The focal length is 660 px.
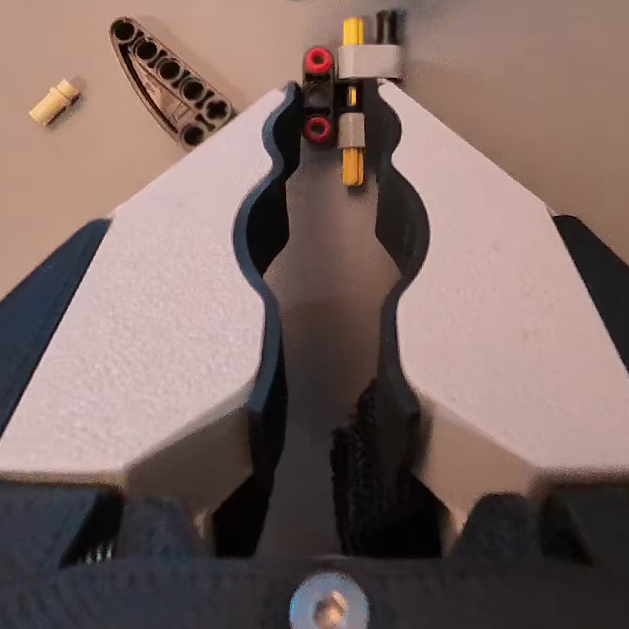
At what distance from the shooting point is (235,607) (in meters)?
0.056

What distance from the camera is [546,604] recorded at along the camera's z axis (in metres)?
0.056

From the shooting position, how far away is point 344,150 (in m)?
0.146

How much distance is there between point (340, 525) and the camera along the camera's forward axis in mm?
151

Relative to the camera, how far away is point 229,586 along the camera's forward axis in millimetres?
57

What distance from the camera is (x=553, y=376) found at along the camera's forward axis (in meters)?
0.074

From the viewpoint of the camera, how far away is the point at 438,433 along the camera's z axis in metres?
0.073

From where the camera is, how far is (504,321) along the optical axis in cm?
8.0
